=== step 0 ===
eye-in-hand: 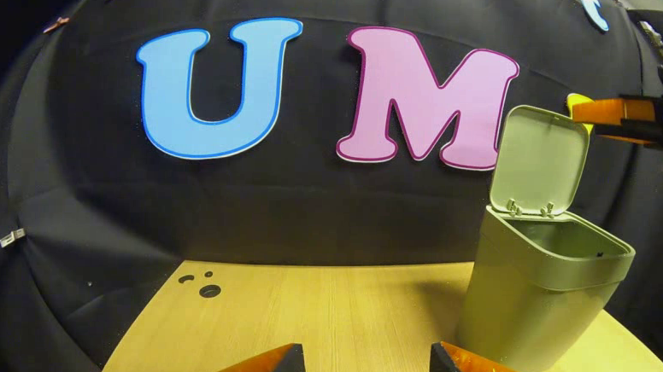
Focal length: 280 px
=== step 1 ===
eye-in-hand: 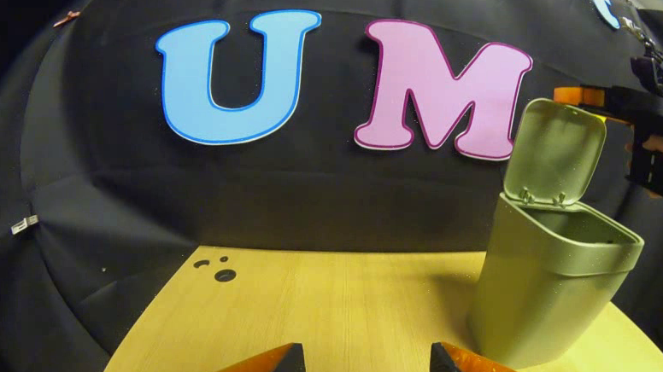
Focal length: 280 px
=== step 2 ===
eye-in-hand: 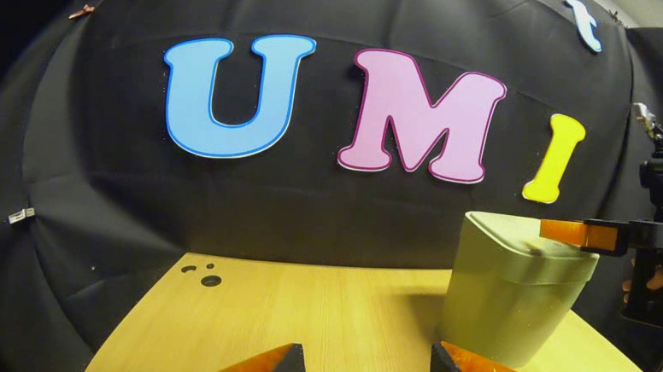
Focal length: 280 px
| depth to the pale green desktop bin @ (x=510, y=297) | 279 mm. |
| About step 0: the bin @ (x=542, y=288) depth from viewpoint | 216 mm. |
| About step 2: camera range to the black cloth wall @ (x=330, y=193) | 613 mm. |
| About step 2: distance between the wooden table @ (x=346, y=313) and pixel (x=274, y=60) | 609 mm. |
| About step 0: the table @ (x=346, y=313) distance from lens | 493 mm. |
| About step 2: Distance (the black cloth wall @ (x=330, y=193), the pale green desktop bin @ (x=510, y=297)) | 437 mm. |
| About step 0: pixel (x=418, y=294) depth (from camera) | 551 mm. |
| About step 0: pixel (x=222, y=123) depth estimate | 462 mm. |
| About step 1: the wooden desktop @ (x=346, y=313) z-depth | 468 mm. |
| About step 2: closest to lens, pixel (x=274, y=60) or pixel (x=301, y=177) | Pixel (x=274, y=60). |
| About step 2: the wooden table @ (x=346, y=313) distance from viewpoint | 521 mm. |
